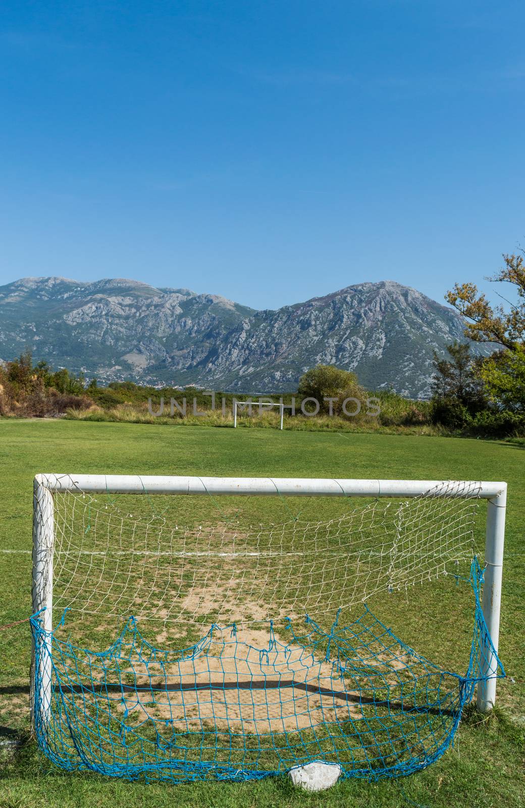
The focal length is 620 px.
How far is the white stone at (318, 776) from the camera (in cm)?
281.4
